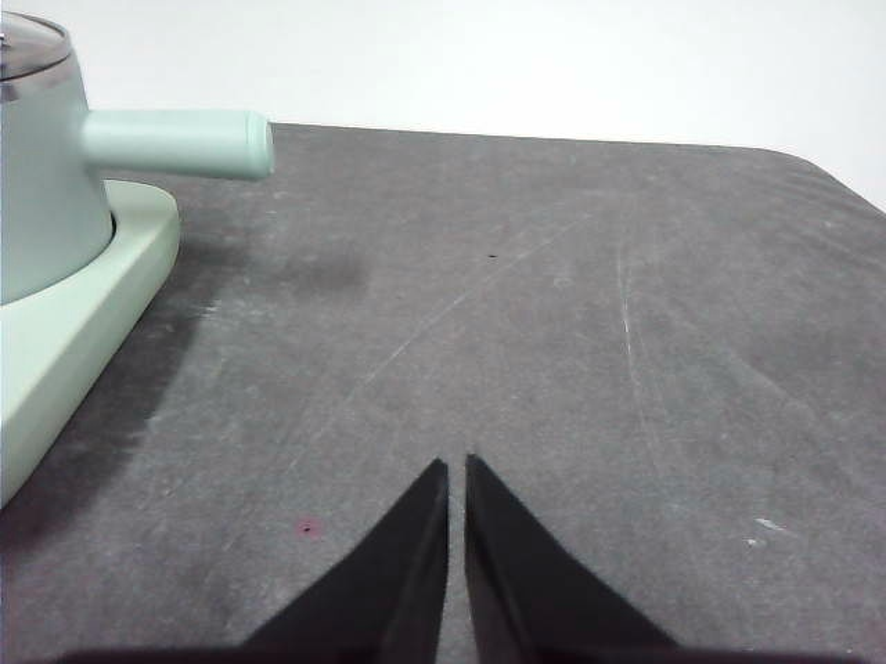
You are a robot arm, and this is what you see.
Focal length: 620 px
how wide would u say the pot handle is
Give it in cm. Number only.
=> 2.8
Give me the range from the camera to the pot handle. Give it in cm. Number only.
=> 27.9
